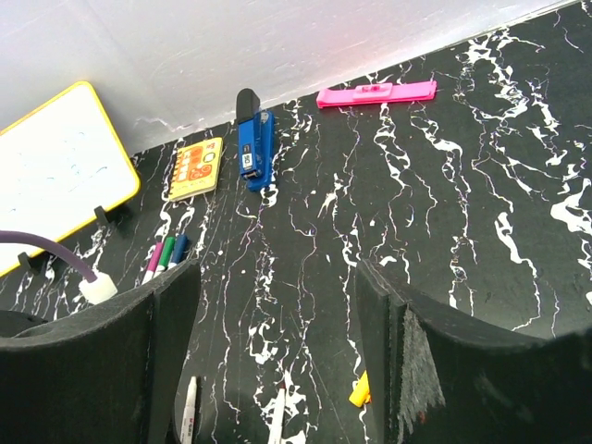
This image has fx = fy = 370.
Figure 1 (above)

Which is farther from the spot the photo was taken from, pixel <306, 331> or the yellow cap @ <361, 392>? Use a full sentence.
Comparing pixel <306, 331> with the yellow cap @ <361, 392>, the object at greater depth is pixel <306, 331>.
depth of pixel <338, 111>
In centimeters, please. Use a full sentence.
The scene depth at pixel <338, 111> is 50.5 centimetres.
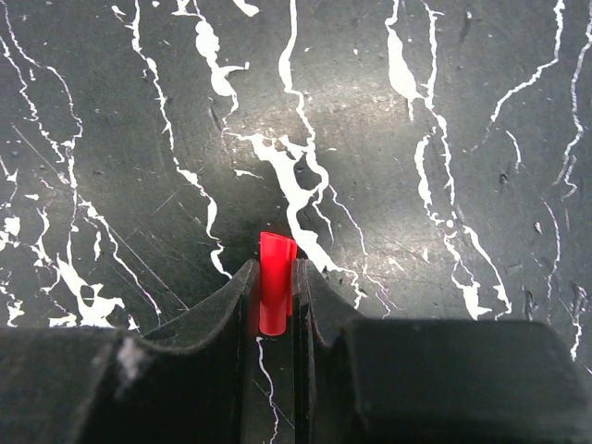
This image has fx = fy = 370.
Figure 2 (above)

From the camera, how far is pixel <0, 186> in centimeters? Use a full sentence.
The depth of pixel <0, 186> is 14.6 centimetres.
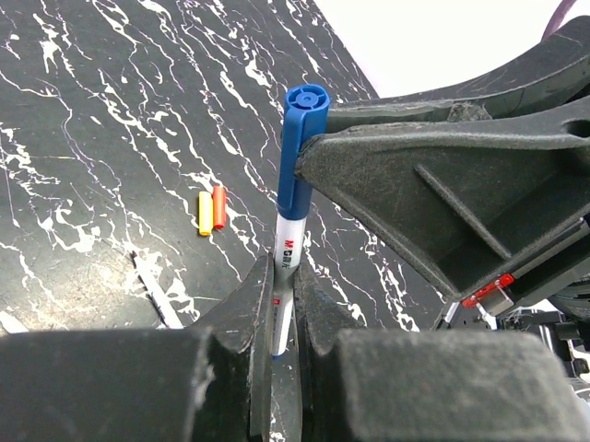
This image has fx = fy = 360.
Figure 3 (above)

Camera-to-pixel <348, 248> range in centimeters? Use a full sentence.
Measured from the camera, pixel <348, 248> is 45.1 centimetres away.
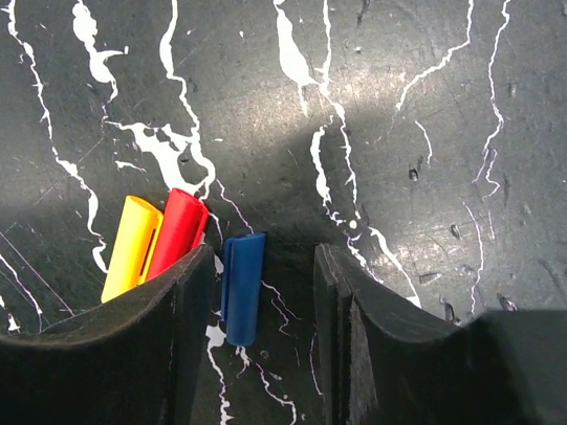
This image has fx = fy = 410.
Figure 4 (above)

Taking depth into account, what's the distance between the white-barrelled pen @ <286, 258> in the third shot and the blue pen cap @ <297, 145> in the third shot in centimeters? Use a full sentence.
The blue pen cap @ <297, 145> in the third shot lies at a distance from the white-barrelled pen @ <286, 258> in the third shot of about 5.0 centimetres.
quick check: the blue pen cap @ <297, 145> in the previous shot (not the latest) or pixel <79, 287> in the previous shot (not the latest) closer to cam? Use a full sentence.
Of the blue pen cap @ <297, 145> in the previous shot (not the latest) and pixel <79, 287> in the previous shot (not the latest), the one in front from the camera's view is the blue pen cap @ <297, 145> in the previous shot (not the latest).
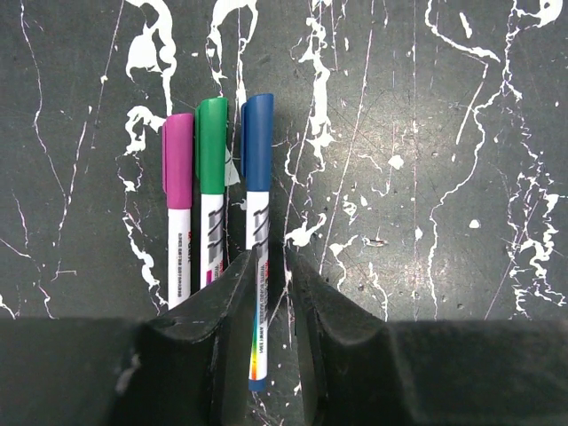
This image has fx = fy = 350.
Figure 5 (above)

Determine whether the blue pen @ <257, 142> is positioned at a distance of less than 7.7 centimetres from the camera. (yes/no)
no
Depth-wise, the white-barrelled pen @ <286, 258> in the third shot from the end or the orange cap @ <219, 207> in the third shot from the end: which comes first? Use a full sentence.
Depth-wise, of the white-barrelled pen @ <286, 258> in the third shot from the end and the orange cap @ <219, 207> in the third shot from the end, the nearer is the white-barrelled pen.
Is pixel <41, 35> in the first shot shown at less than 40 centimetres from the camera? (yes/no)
no
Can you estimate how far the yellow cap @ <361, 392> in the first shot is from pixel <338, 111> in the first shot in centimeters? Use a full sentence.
In the real scene, pixel <338, 111> in the first shot and the yellow cap @ <361, 392> in the first shot are separated by 36.3 centimetres, point to point.
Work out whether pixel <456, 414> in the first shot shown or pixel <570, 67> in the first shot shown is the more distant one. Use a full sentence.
Between pixel <456, 414> in the first shot shown and pixel <570, 67> in the first shot shown, the more distant from the lens is pixel <570, 67> in the first shot shown.
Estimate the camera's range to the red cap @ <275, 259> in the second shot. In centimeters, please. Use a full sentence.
From the lens, the red cap @ <275, 259> in the second shot is about 14.1 centimetres away.
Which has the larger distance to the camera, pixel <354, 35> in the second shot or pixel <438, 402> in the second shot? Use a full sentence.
Of pixel <354, 35> in the second shot and pixel <438, 402> in the second shot, the more distant from the viewpoint is pixel <354, 35> in the second shot.
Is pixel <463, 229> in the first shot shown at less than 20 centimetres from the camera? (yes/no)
no
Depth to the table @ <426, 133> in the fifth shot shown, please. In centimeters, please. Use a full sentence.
From where the picture was taken, the table @ <426, 133> in the fifth shot shown is about 15.8 centimetres away.
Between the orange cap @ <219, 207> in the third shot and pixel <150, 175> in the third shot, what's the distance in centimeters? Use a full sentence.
Going straight from the orange cap @ <219, 207> in the third shot to pixel <150, 175> in the third shot covers 7.1 centimetres.
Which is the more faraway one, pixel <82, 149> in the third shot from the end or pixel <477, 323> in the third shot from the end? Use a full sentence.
Of pixel <82, 149> in the third shot from the end and pixel <477, 323> in the third shot from the end, the more remote from the camera is pixel <477, 323> in the third shot from the end.
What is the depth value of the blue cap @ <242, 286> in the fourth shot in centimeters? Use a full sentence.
From where the picture was taken, the blue cap @ <242, 286> in the fourth shot is about 15.0 centimetres away.
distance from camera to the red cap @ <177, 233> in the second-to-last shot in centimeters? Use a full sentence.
From where the picture was taken, the red cap @ <177, 233> in the second-to-last shot is about 14.6 centimetres away.
